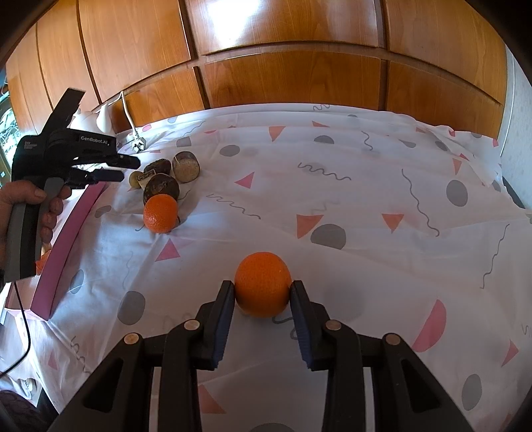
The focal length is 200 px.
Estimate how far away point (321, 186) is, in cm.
21.0
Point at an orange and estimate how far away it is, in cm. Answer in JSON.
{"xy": [262, 288], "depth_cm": 10.9}
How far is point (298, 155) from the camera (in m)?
0.256
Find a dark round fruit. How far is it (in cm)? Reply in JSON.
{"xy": [161, 188], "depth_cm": 21.0}
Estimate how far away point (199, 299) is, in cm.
14.2
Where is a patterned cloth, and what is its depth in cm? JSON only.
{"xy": [366, 206], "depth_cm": 18.1}
